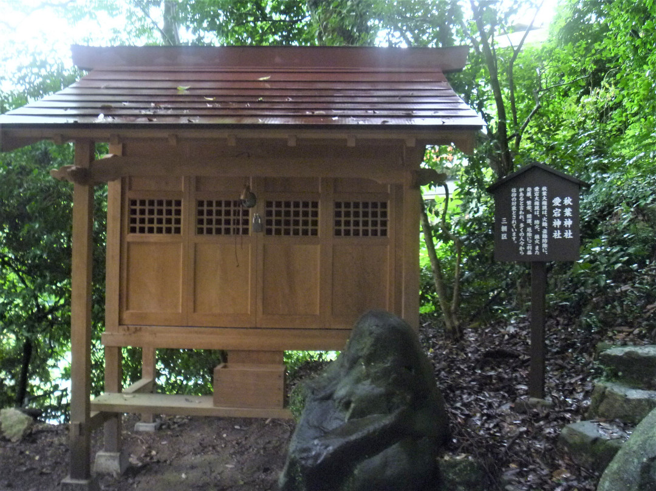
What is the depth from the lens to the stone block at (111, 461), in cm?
561.3
